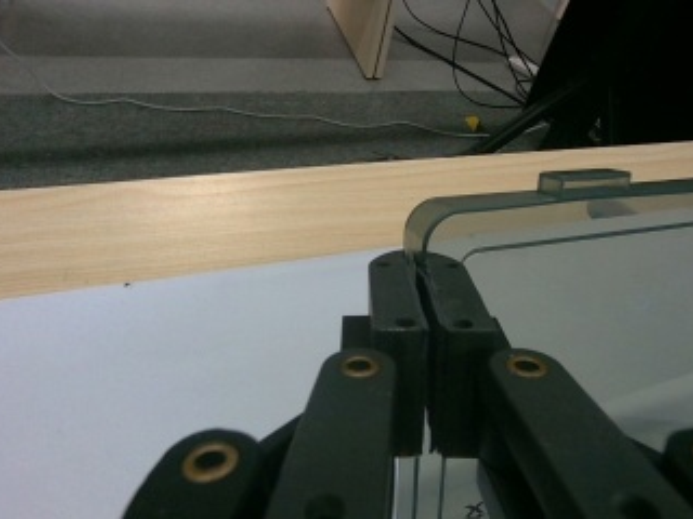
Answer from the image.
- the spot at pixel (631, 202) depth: 0.5ft
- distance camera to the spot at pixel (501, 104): 5.4ft
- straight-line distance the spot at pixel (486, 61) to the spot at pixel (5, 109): 5.2ft
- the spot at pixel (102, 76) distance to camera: 4.5ft
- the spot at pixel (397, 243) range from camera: 1.0ft
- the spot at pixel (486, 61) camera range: 5.9ft
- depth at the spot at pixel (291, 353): 0.8ft
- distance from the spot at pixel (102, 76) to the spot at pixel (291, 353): 4.8ft
